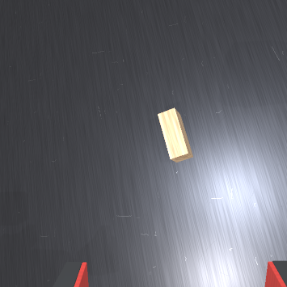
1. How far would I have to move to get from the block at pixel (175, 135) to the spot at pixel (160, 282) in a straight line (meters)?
~0.196 m
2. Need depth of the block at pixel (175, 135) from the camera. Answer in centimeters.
~39.0 cm
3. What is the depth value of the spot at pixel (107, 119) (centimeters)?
~47.1 cm
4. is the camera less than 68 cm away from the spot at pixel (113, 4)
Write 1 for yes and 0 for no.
1
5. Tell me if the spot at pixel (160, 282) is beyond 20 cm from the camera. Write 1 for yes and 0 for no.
1
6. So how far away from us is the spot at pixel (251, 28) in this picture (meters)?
~0.412 m
